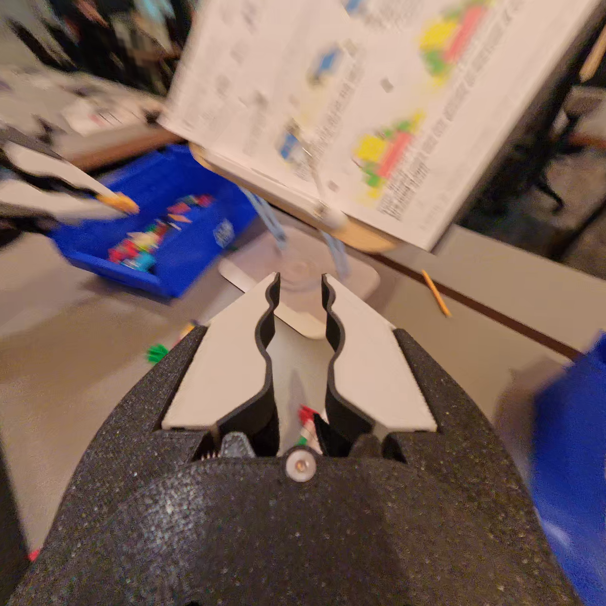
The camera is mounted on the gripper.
Operator: Work out how far the table at x=65, y=328 is from the camera's viewpoint. In m, please. Just the number.
Robot: 0.365
Operator: Would you say the point at x=558, y=301 or the point at x=397, y=200 is farther from the camera?
Robot: point at x=558, y=301
Operator: Guess how far the point at x=254, y=118 is from the lens. In m, please. Just the number.
Robot: 0.286
Operator: Measured from the camera, is the point at x=266, y=2 farther than the point at x=581, y=292?
Robot: No.
Operator: Between the table at x=65, y=328 and the point at x=482, y=177, what's the distance in m? Just the number.
Robot: 0.514
Operator: Check whether the point at x=482, y=177 lies at a greater depth than the point at x=10, y=199.
Robot: No.
